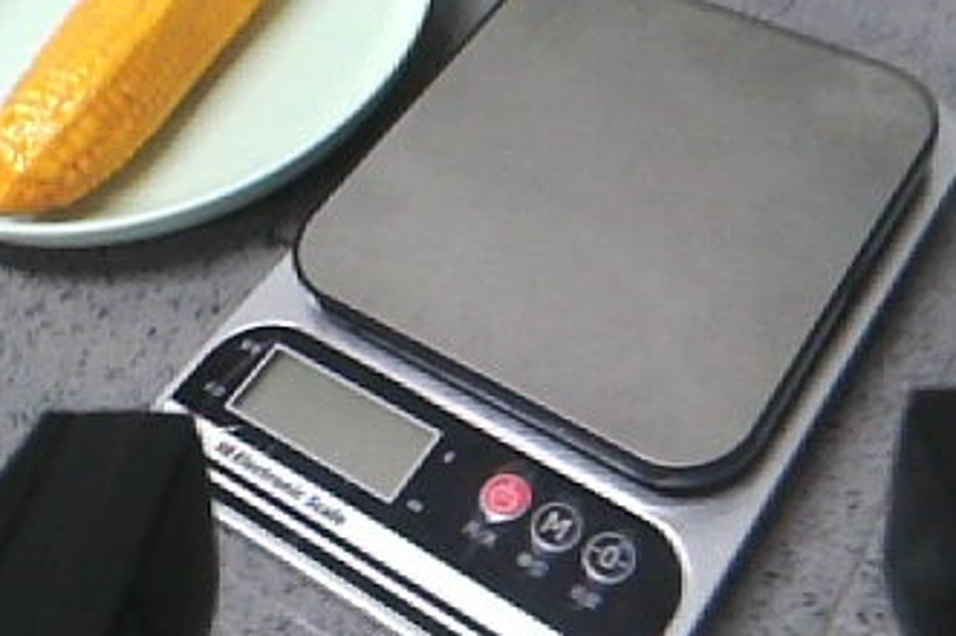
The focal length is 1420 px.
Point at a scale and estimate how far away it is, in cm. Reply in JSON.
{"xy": [521, 388], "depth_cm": 35.1}
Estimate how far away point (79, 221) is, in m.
0.433
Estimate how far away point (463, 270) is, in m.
0.376
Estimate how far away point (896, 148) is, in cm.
38.6
